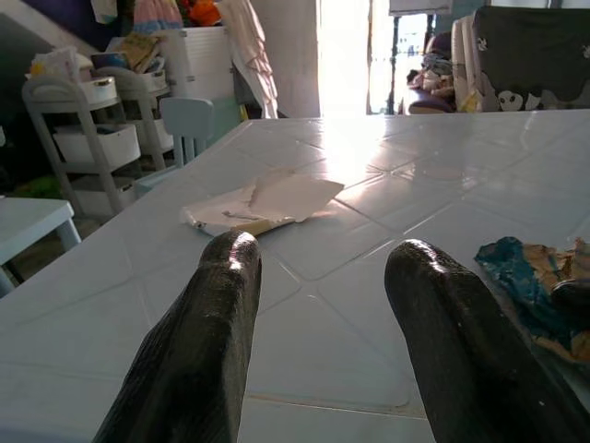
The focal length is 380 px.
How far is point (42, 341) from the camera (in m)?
0.254
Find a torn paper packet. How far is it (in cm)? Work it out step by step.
Position in the image: (281, 197)
Edge pixels: (190, 224), (334, 181)
Apparent size = sqrt((334 - 190)^2 + (224 - 181)^2) = 150 px
Physical size ≈ 17.2 cm
Distance from the camera = focal length * physical size / apparent size = 380 * 17.2 / 150 = 43.6 cm
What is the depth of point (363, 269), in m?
0.302
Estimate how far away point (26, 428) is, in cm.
19.6
